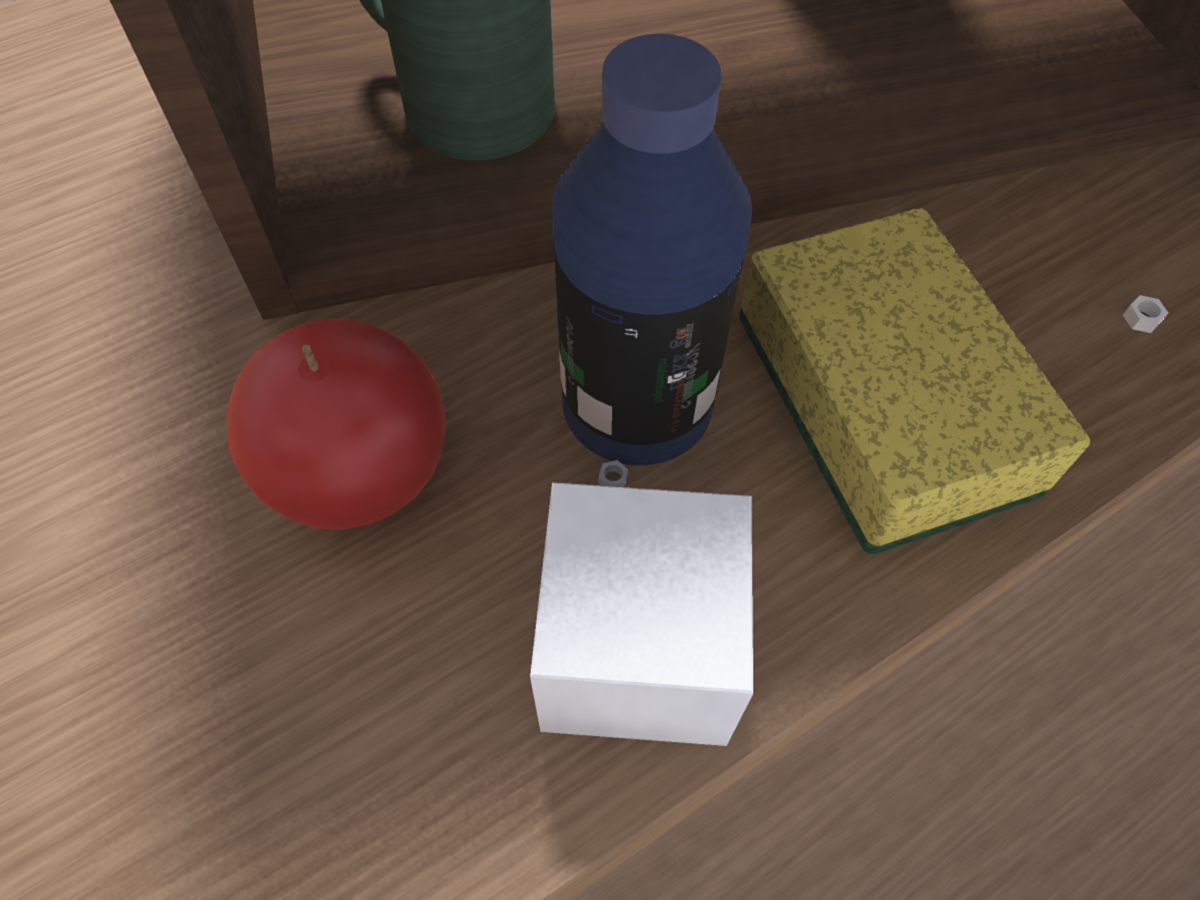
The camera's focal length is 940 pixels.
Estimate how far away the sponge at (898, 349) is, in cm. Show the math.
Real span ≈ 11.9 cm
Edges: (834, 230), (987, 515)
Span in pixels = √((987 − 834)² + (515 − 230)²) = 323 px
Depth = focal length × real span ÷ span in pixels = 940 × 11.9 ÷ 323 = 34.6 cm
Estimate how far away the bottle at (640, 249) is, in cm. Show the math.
Real span ≈ 5.5 cm
Edges: (554, 253), (745, 245)
Span in pixels = √((745 − 554)² + (253 − 245)²) = 191 px
Depth = focal length × real span ÷ span in pixels = 940 × 5.5 ÷ 191 = 27.1 cm
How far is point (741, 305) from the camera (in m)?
0.389
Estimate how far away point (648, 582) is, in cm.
26.3
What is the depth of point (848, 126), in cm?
42.3
